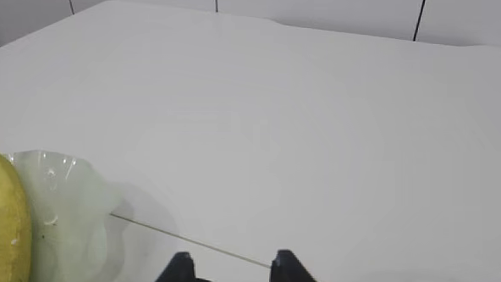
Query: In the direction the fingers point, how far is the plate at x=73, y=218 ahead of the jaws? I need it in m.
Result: 0.246
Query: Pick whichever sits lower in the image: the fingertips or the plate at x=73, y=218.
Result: the fingertips
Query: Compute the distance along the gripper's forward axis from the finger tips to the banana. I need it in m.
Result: 0.207
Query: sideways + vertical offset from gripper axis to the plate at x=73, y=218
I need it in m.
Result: 0.144 left / 0.126 down
